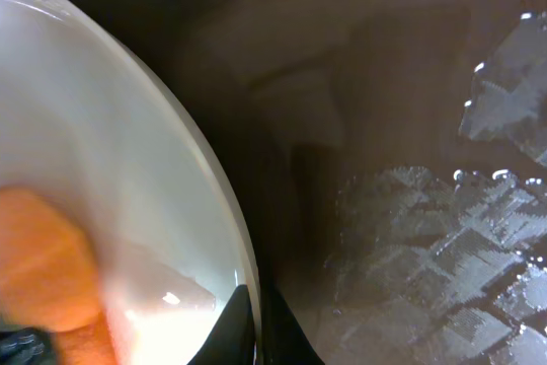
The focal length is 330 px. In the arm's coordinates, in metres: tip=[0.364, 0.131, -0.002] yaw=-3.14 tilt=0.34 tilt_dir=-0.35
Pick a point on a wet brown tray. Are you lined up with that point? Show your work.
Wet brown tray: pixel (422, 284)
Going straight down, the gripper lands at: (262, 290)
Offset right in the picture ~ 0.043 m
Offset up in the picture ~ 0.012 m
Picture right, in the arm's axes = (cos(yaw), sin(yaw)) = (cos(-3.14), sin(-3.14)) = (-1.000, -0.002)
Picture up, in the arm's axes = (-sin(yaw), cos(yaw)) = (0.002, -1.000)
Move = offset right * picture right + offset up * picture up = 0.043 * (-1.000, -0.002) + 0.012 * (0.002, -1.000) = (-0.043, -0.012) m
New position = tip + move = (0.364, 0.131) + (-0.043, -0.012) = (0.321, 0.119) m
Length of the move = sqrt((-0.043)**2 + (-0.012)**2) = 0.045 m
Lined up (within 0.02 m)? 0.045 >= 0.02, so no
